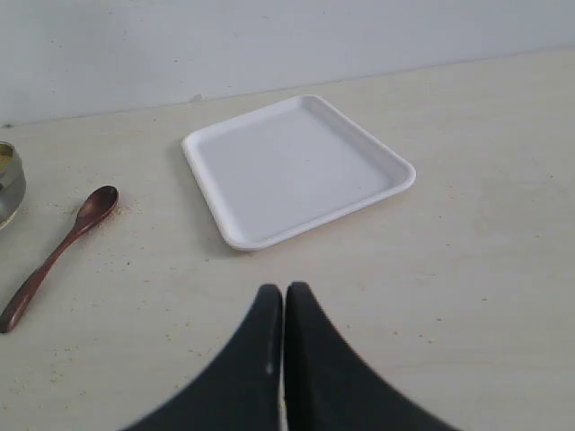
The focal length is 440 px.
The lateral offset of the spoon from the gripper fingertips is twenty-one centimetres left.
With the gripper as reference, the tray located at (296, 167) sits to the right.
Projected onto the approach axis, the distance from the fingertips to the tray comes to thirty-seven centimetres.
